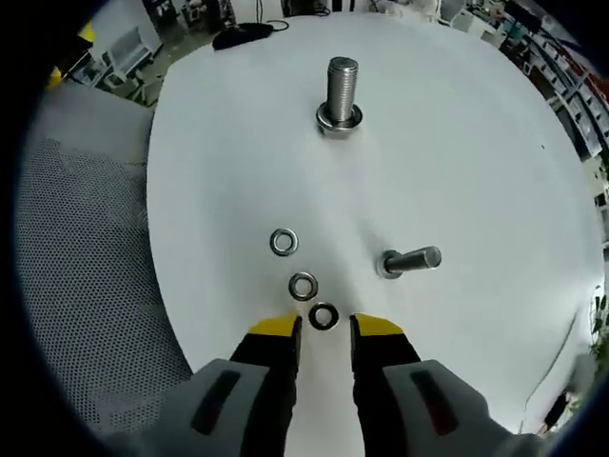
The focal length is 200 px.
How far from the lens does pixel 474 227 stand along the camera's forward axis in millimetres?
134

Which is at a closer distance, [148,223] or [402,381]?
[402,381]

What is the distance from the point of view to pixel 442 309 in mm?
120

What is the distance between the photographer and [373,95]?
0.550ft

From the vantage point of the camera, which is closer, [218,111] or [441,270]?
[441,270]

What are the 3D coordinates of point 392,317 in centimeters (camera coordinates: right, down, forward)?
(5.2, 6.1, 12.1)

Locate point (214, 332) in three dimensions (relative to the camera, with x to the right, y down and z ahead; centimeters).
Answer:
(-7.6, 7.8, 12.1)

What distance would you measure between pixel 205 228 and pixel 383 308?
0.145 m

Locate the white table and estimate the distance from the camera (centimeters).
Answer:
(476, 171), 14.6 centimeters

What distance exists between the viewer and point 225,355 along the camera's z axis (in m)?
0.117

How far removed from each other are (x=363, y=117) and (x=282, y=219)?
0.118 meters

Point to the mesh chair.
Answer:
(86, 286)

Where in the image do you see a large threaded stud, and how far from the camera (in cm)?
(341, 90), 11.0 cm

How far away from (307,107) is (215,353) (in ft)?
0.742

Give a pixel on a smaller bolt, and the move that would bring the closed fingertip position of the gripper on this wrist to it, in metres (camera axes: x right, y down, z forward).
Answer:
[411, 260], offset (0.033, -0.040, -0.041)

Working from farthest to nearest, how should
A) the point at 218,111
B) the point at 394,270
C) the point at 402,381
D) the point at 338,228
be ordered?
1. the point at 218,111
2. the point at 338,228
3. the point at 394,270
4. the point at 402,381

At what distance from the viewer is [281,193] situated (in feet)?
0.472

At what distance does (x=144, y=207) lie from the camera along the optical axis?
0.153 m

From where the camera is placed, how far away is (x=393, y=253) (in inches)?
5.05

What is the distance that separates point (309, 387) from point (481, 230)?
0.188 m

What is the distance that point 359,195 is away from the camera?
142mm
